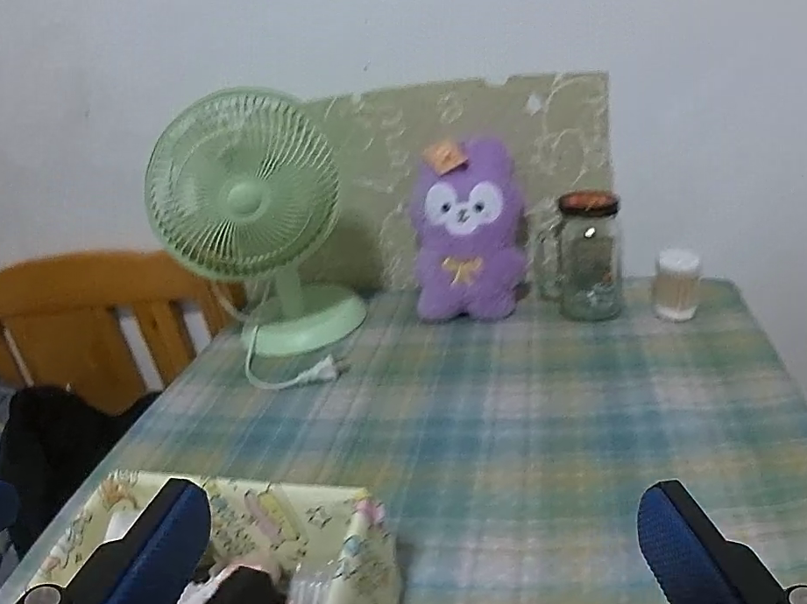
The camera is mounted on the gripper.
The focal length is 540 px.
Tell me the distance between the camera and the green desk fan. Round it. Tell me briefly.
0.50m or so.
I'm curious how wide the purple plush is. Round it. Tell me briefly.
Best guess: 0.12m.
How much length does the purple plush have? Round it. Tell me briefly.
Around 0.22m, longest side.
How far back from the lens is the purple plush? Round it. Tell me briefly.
Around 0.61m.
